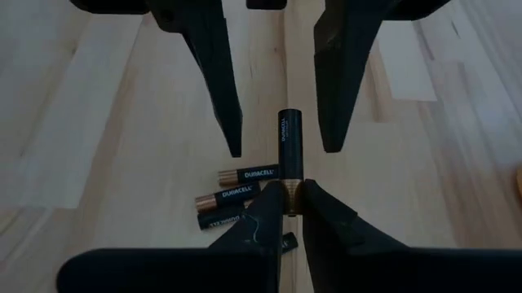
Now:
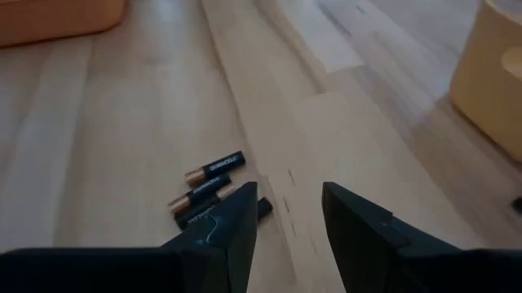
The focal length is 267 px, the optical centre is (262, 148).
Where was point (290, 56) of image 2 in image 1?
hidden
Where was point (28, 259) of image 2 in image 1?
on the gripper
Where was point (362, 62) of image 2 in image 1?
[434, 97]
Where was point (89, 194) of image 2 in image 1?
[123, 159]
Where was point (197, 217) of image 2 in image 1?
[221, 223]
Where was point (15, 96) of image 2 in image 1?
[70, 23]
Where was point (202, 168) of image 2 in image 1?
[237, 171]
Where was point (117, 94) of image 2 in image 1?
[170, 52]
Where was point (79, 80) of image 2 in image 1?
[135, 24]
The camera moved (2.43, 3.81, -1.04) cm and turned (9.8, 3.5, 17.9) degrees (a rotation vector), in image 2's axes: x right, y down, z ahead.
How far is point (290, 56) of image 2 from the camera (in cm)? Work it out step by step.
Match in image 1: hidden, so can't triangulate
Estimated depth ≈ 27.2 cm
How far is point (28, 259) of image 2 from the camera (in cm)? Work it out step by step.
Match in image 1: it moves with the camera, so can't triangulate
Estimated depth ≈ 3.5 cm
